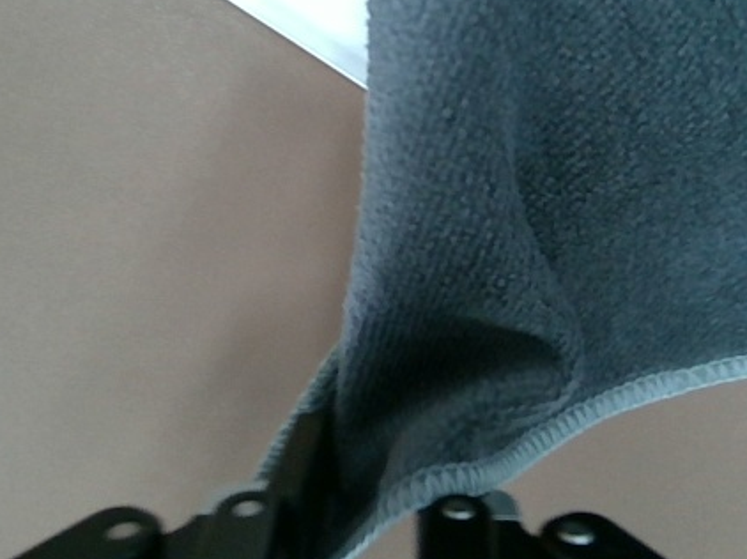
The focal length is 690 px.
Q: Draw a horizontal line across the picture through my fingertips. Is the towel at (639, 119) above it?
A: yes
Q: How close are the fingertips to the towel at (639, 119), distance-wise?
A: 99 mm
